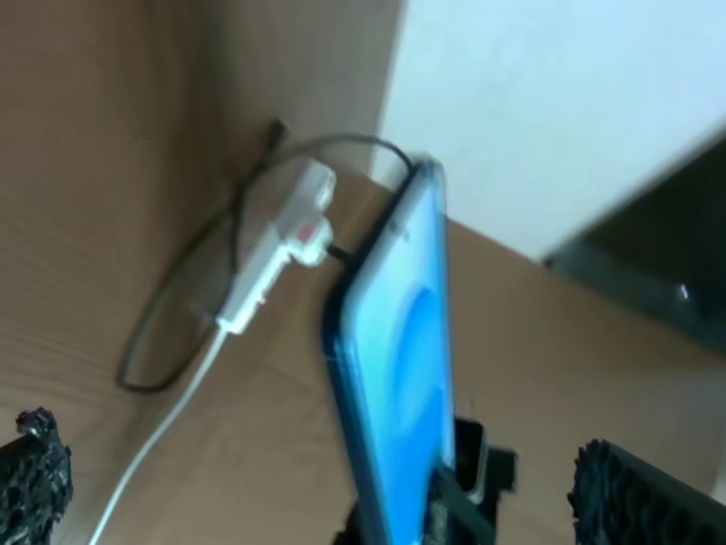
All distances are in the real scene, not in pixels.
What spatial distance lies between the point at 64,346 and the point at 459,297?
0.791 meters

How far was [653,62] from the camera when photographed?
526 millimetres

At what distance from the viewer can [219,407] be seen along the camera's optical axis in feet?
2.754

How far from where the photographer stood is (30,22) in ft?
0.538

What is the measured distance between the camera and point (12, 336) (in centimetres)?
24.1

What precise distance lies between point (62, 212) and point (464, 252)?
848 millimetres

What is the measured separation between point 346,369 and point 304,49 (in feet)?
1.113

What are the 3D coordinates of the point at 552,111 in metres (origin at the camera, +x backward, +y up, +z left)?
(-0.652, 0.192, -0.224)

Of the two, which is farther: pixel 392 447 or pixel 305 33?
pixel 305 33

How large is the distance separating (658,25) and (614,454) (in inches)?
20.42

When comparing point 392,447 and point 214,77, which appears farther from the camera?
point 214,77

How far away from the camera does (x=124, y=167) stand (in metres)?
0.259

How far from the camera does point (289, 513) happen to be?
89.8 cm

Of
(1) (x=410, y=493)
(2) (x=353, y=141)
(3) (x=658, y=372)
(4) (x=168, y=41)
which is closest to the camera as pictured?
(1) (x=410, y=493)

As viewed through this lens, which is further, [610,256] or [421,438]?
[610,256]

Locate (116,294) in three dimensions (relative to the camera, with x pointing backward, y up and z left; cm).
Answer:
(-32.1, -1.4, 15.4)

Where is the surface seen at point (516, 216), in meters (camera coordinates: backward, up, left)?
(-0.928, 0.096, -0.259)

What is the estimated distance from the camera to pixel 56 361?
29.2 cm

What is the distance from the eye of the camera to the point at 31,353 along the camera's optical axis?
0.865ft

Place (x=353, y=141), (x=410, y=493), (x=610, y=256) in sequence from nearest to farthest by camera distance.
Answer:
(x=410, y=493) → (x=353, y=141) → (x=610, y=256)

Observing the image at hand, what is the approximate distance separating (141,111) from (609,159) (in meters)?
0.603

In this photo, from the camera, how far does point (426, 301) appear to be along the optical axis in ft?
0.527

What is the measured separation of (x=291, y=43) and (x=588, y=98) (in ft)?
1.261
